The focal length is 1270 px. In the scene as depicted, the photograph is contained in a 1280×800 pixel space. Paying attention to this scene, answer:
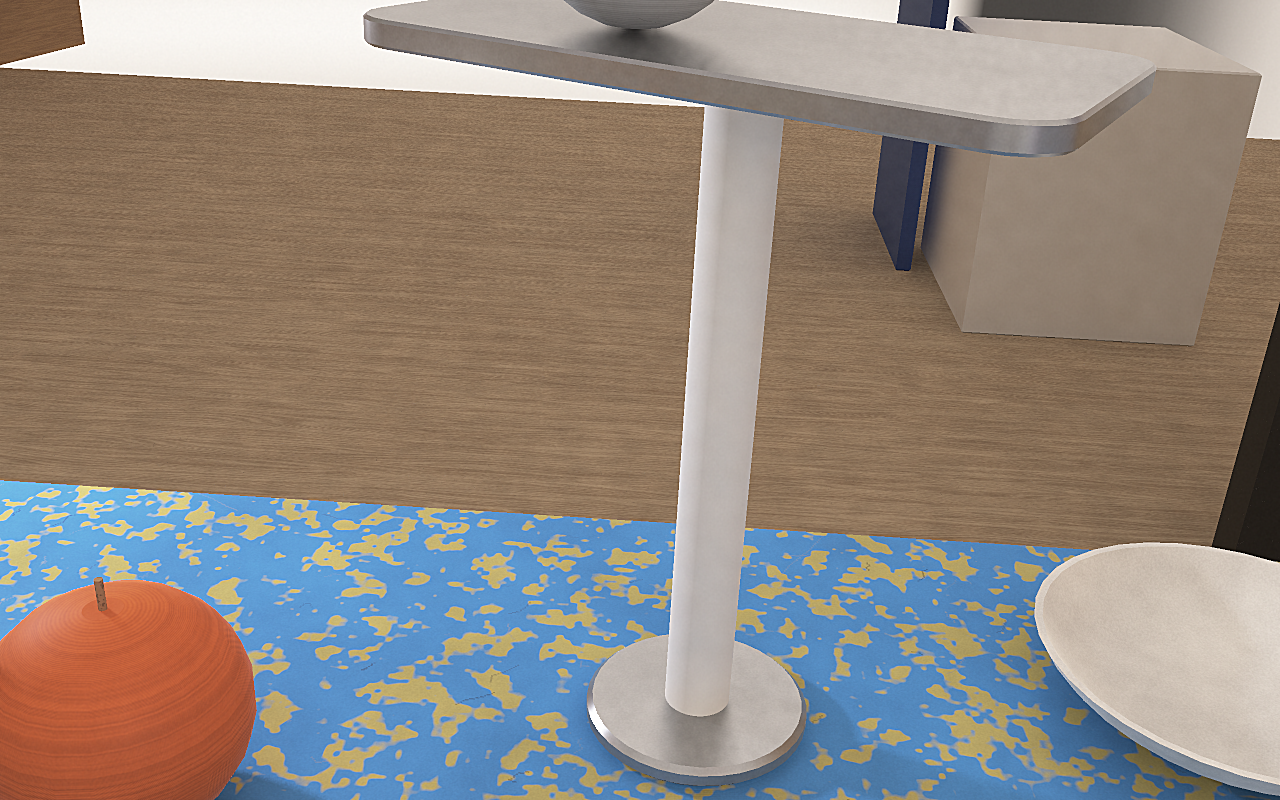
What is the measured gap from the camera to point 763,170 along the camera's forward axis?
14.05 inches

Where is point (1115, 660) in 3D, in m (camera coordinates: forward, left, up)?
(0.483, -0.181, -0.099)

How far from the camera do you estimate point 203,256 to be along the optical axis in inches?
116.99

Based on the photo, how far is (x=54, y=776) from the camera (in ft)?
1.131

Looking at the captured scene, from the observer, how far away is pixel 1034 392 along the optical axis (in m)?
2.485

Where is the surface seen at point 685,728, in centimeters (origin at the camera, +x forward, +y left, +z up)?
(43.1, -1.5, -11.2)

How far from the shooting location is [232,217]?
10.653ft

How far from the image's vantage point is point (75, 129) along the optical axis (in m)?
3.975

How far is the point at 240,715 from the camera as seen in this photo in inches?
14.81

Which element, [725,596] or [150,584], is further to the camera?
[725,596]

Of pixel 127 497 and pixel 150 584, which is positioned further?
pixel 127 497

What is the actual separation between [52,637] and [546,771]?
0.159 meters

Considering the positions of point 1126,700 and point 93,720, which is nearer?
point 93,720

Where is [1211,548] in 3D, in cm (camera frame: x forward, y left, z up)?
(51.7, -23.3, -6.1)

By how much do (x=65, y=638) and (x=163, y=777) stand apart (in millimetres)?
48

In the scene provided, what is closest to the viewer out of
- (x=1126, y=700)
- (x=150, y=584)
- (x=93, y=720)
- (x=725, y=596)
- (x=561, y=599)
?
(x=93, y=720)

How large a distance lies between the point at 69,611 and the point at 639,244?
9.434ft

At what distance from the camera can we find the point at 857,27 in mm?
372

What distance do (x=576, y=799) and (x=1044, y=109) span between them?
258mm

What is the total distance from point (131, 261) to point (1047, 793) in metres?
2.854

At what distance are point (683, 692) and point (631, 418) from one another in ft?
6.115

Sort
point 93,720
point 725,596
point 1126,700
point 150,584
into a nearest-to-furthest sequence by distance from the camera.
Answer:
point 93,720
point 150,584
point 725,596
point 1126,700

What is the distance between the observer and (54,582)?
50.5 centimetres
